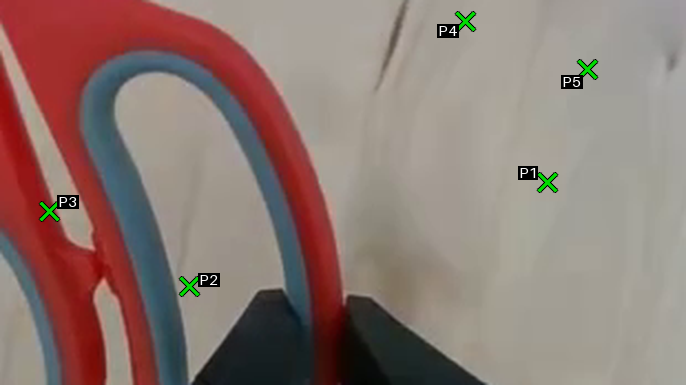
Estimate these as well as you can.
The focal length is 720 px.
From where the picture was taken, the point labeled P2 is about 22 cm away.
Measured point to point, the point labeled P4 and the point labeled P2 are 12 cm apart.
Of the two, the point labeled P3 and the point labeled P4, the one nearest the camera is the point labeled P3.
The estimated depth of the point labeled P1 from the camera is 24 cm.
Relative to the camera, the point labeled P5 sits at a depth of 24 cm.
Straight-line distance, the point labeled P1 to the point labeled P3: 18 cm.
